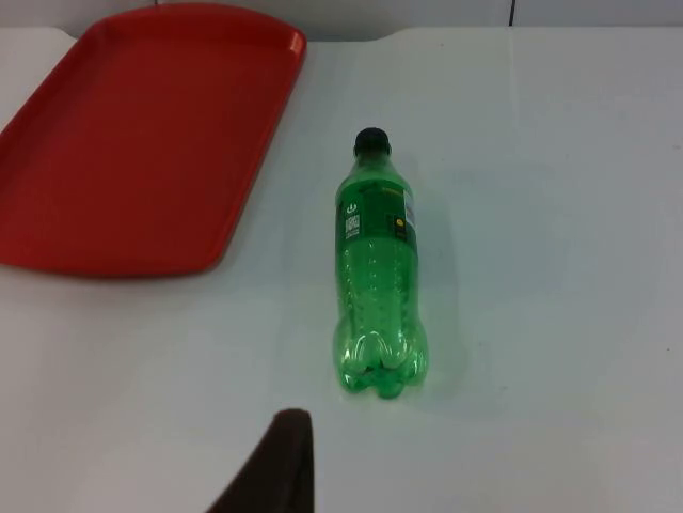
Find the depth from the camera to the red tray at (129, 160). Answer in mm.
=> 610mm
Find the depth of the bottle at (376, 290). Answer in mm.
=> 429mm
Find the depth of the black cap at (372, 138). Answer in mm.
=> 547mm
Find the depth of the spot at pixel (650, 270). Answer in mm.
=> 489mm
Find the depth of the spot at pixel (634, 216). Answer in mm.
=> 526mm
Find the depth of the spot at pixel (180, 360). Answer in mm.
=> 466mm
